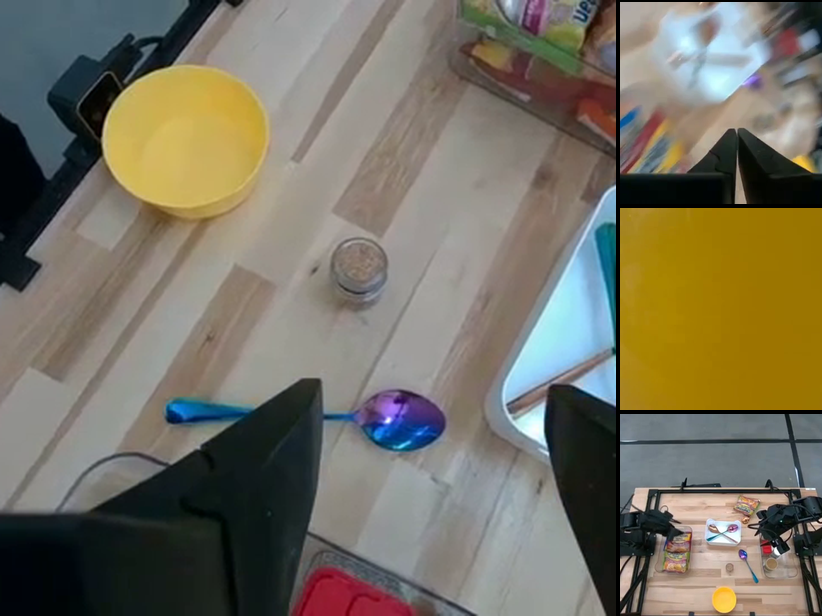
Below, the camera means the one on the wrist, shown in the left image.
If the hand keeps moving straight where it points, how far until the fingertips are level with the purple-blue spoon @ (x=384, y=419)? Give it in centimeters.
24.8 cm
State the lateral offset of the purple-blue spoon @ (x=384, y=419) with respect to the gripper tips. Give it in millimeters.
left 13 mm
